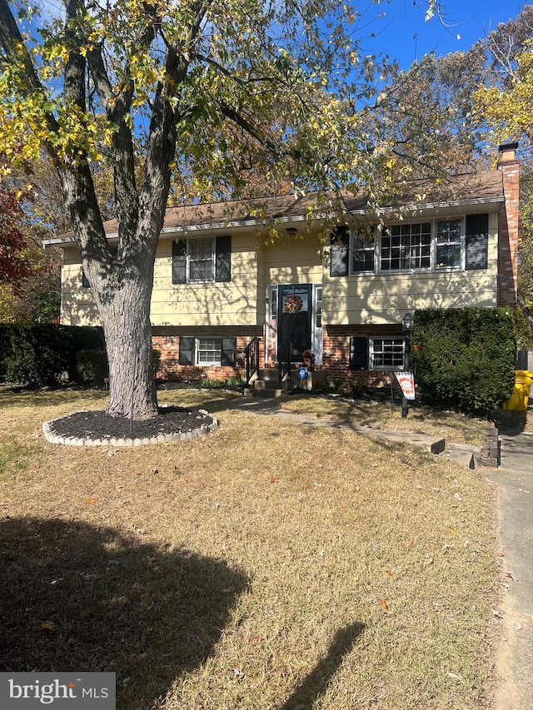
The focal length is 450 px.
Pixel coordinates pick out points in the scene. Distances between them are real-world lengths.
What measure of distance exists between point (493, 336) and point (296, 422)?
472cm

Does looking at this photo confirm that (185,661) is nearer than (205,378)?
Yes

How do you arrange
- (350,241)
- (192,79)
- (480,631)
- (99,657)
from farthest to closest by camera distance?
1. (350,241)
2. (192,79)
3. (480,631)
4. (99,657)

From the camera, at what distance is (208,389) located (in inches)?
506

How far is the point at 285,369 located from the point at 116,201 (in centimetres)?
755

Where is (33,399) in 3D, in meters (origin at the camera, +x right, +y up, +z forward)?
(-5.63, -1.09, 10.83)

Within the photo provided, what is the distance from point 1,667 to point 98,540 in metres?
1.58

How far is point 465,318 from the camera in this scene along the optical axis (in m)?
9.84

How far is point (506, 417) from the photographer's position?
38.1ft

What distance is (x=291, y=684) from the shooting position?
243 centimetres

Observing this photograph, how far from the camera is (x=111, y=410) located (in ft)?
24.2

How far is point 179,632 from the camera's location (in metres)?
2.79

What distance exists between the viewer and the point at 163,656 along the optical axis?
257cm

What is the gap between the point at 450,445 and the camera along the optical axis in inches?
307

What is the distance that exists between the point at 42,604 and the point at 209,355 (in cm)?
1230

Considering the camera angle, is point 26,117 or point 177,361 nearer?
point 26,117

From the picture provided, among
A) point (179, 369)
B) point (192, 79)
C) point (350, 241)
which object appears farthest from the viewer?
point (179, 369)

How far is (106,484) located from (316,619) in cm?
319

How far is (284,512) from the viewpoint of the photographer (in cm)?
468

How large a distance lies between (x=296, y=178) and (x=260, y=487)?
5709 millimetres

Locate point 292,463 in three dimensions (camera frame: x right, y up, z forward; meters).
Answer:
(0.35, -1.46, 6.04)

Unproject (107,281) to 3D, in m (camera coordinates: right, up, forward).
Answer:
(-2.55, 1.18, 7.20)
